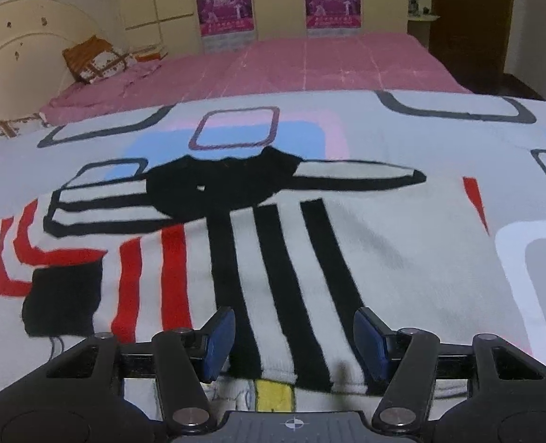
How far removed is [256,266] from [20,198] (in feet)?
1.203

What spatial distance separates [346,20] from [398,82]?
138.4cm

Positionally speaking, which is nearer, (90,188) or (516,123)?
(90,188)

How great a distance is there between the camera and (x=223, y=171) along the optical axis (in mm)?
363

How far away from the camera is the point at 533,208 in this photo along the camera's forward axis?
28.3cm

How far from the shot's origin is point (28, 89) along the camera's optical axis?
130.9 cm

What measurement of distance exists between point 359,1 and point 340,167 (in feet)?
7.845

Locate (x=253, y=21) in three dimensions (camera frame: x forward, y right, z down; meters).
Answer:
(2.243, -0.160, -1.442)

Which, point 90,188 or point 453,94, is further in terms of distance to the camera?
point 453,94

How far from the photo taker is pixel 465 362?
7.7 centimetres

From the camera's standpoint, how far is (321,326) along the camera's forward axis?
0.712ft

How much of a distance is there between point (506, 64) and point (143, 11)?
130.30 inches

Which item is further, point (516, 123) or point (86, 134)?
point (86, 134)

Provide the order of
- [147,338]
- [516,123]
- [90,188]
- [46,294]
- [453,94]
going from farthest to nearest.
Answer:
1. [453,94]
2. [516,123]
3. [90,188]
4. [46,294]
5. [147,338]

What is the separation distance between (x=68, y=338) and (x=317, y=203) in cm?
22.8

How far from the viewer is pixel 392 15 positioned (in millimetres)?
2157

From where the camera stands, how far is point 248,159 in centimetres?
37.4

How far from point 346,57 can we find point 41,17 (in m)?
1.592

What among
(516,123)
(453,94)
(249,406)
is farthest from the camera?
(453,94)

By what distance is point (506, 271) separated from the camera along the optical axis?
23.3 cm

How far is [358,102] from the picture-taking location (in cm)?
47.9

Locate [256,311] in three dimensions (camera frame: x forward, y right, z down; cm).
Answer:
(23.0, -1.1, 6.0)

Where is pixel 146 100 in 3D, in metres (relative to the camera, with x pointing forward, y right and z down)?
(1.442, -0.571, -0.541)
